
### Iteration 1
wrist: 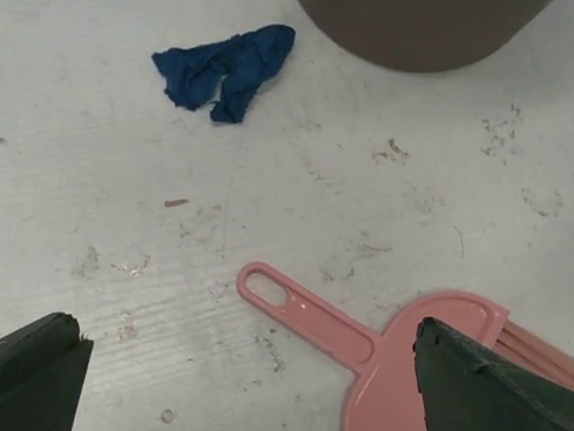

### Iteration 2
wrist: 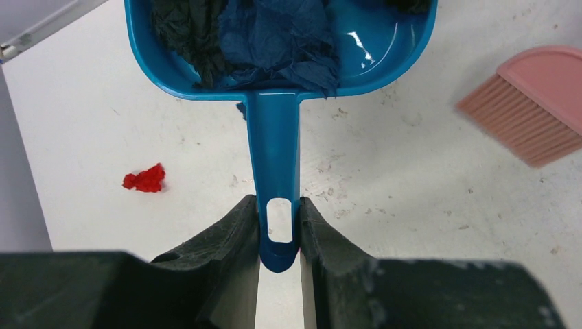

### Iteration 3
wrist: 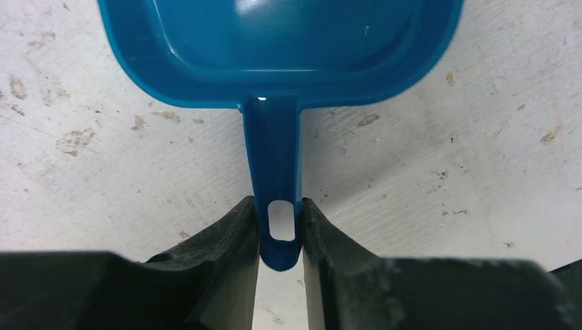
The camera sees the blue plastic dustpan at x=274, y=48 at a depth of 12 cm.
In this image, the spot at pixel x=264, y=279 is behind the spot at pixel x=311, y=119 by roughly 4 cm.
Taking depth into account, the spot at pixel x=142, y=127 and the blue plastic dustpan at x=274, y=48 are 8 cm apart.
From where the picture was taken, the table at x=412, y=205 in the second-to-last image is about 37 cm away.
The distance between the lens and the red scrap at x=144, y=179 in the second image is 45 cm.
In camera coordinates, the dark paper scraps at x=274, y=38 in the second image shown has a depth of 11 cm.
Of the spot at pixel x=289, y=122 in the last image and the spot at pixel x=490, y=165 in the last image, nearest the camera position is the spot at pixel x=289, y=122 in the last image.
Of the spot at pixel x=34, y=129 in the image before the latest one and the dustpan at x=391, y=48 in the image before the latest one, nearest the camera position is the dustpan at x=391, y=48 in the image before the latest one.
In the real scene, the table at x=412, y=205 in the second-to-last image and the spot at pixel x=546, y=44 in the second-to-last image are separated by 25 cm, point to point.
